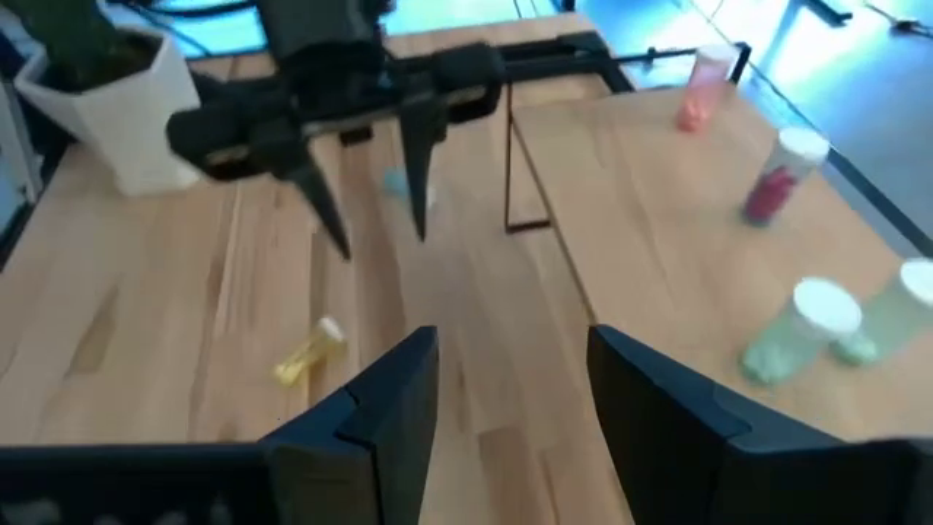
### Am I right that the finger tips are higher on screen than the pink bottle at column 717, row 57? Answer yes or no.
No.

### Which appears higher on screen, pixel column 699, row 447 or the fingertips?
The fingertips.

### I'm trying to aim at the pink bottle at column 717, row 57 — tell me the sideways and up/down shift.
Right by 6 inches and up by 3 inches.

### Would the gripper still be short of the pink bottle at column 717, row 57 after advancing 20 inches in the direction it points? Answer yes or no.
No.

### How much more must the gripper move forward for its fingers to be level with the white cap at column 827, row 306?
3 inches.

